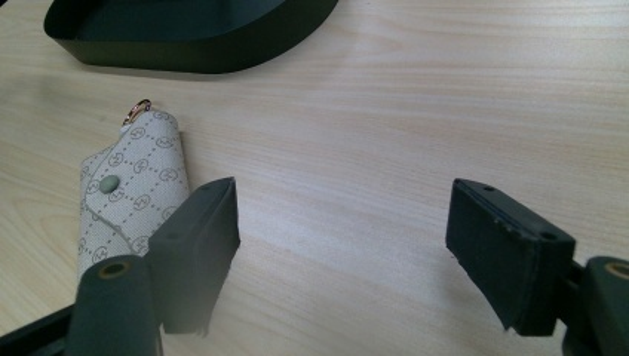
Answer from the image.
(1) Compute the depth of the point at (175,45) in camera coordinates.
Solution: Its depth is about 8.4 inches.
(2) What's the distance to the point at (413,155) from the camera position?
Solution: 6.1 inches.
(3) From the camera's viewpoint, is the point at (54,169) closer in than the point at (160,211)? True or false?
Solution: False.
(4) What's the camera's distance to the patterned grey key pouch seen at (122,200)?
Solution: Estimated at 6.3 inches.
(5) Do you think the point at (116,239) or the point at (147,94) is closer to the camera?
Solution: The point at (116,239), by the look of it.
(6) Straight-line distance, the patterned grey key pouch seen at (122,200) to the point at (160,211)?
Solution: Just about 0.9 inches.
